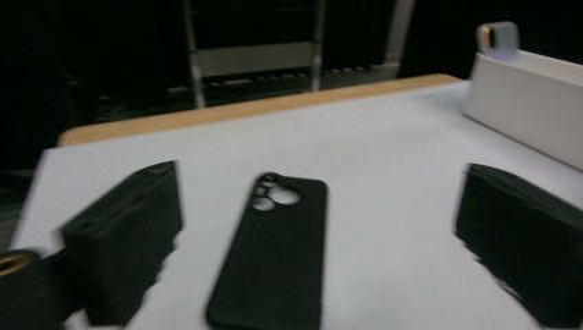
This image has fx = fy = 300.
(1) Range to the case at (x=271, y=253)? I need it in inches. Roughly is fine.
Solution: about 9 inches
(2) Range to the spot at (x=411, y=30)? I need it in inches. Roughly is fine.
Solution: about 58 inches
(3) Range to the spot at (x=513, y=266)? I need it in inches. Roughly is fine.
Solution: about 3 inches
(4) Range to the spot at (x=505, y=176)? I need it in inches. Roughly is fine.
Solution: about 3 inches
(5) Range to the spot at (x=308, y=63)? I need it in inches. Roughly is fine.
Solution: about 77 inches
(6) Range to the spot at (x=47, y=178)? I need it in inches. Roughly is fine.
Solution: about 12 inches
